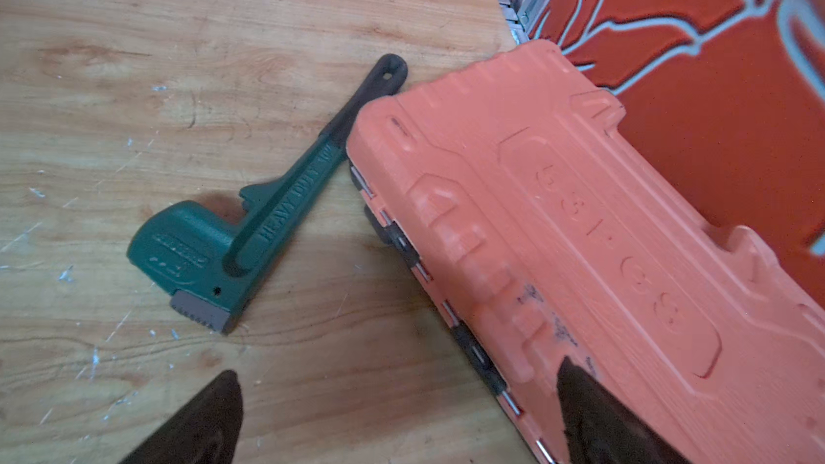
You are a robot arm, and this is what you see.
Q: What's the range from the camera to the ribbed case at pixel (602, 243)? Tell me briefly.
A: The ribbed case at pixel (602, 243) has a depth from the camera of 17.8 cm.
Q: In this image, how far are the gripper's fingertips from the pipe wrench at pixel (225, 237)? Tell me briefly.
A: The distance from the fingertips to the pipe wrench at pixel (225, 237) is 11.7 cm.
Q: For the next grasp on the ribbed case at pixel (602, 243), shift left or shift right? Tell me briefly.
A: Relative to the end effector, the ribbed case at pixel (602, 243) falls on the right.
